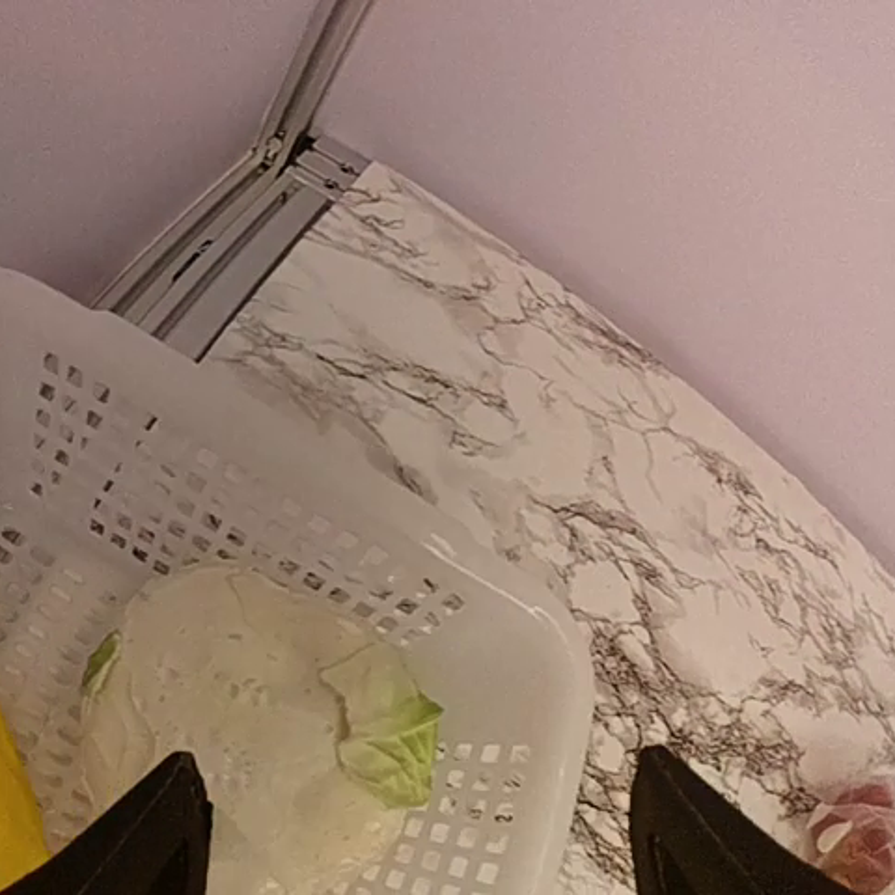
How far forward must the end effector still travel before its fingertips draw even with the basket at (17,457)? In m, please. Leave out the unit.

0.131

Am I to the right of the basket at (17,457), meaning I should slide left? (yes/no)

yes

